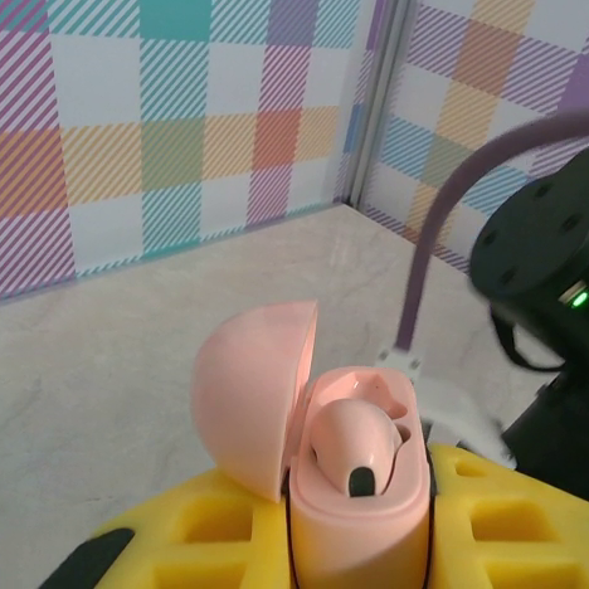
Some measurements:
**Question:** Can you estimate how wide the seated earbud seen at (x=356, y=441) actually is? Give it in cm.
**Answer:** 1.2

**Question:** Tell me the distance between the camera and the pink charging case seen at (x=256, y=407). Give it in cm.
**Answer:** 6.2

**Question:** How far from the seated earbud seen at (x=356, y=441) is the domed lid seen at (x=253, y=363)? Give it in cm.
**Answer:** 1.7

